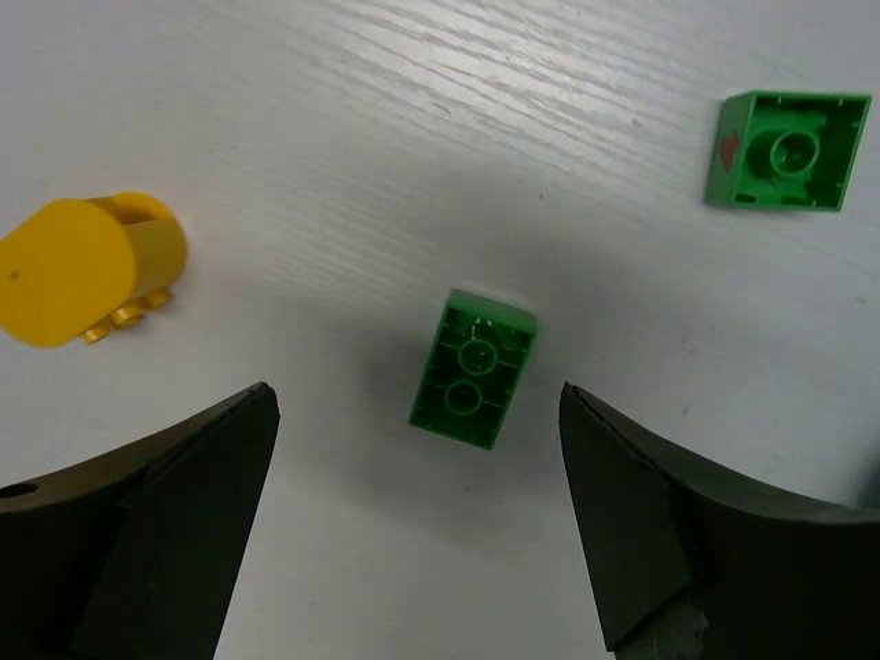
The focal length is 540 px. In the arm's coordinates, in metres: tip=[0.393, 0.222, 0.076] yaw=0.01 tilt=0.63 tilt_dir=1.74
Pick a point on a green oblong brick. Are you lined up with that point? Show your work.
Green oblong brick: pixel (470, 367)
Spot straight below the gripper: (435, 356)
Gap right in the picture ≈ 0.013 m
Gap up in the picture ≈ -0.003 m
Picture right, in the arm's axes = (cos(yaw), sin(yaw)) = (cos(0.01), sin(0.01)) = (1.000, 0.010)
Picture up, in the arm's axes = (-sin(yaw), cos(yaw)) = (-0.010, 1.000)
Move = gap right × picture right + gap up × picture up = 0.013 × (1.000, 0.010) + (-0.003) × (-0.010, 1.000) = (0.013, -0.003) m
Target = tip + move = (0.393, 0.222) + (0.013, -0.003) = (0.406, 0.219) m
Length of the move = √(0.013² + (-0.003)²) = 0.013 m
Lined up (within 0.02 m)? 0.013 < 0.02, so yes
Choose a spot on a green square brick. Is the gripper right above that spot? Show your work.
Green square brick: pixel (785, 150)
Spot straight below the gripper: (435, 356)
Gap right in the picture ≈ 0.106 m
Gap up in the picture ≈ 0.068 m
Picture right, in the arm's axes = (cos(yaw), sin(yaw)) = (cos(0.01), sin(0.01)) = (1.000, 0.010)
Picture up, in the arm's axes = (-sin(yaw), cos(yaw)) = (-0.010, 1.000)
Move = gap right × picture right + gap up × picture up = 0.106 × (1.000, 0.010) + 0.068 × (-0.010, 1.000) = (0.105, 0.069) m
Target = tip + move = (0.393, 0.222) + (0.105, 0.069) = (0.498, 0.291) m
Length of the move = √(0.105² + 0.069²) = 0.126 m
Lined up (within 0.02 m)? 0.126 ≥ 0.02, so no
